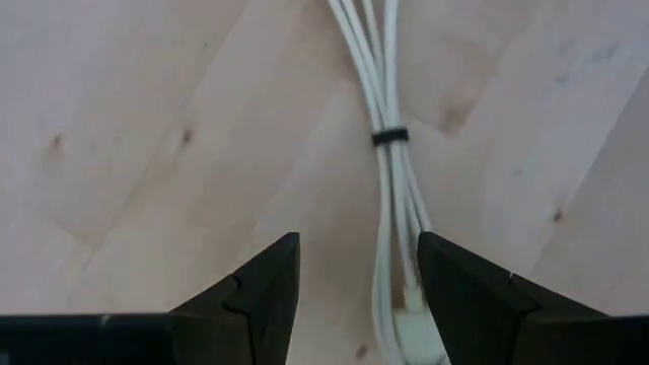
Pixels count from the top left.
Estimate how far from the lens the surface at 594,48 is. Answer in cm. 12.0
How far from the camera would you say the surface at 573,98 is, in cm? 11.9
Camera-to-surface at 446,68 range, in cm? 12.1
